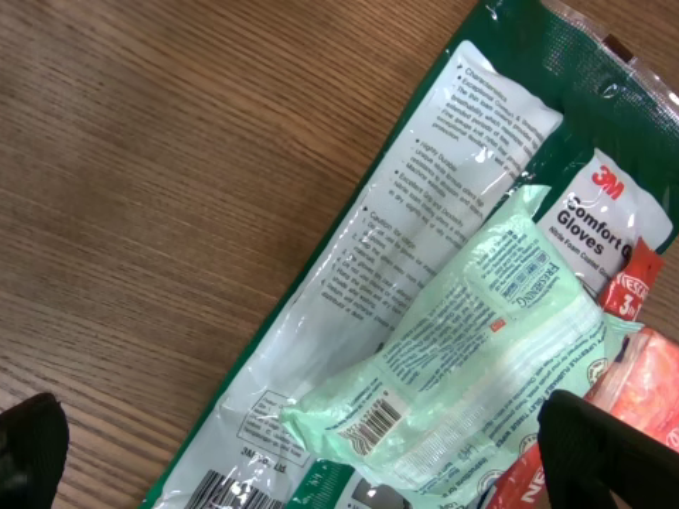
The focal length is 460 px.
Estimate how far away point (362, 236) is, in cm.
18.3
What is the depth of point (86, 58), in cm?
17.3
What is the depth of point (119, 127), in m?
0.177
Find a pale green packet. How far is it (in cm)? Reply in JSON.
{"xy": [422, 416], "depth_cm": 16.3}
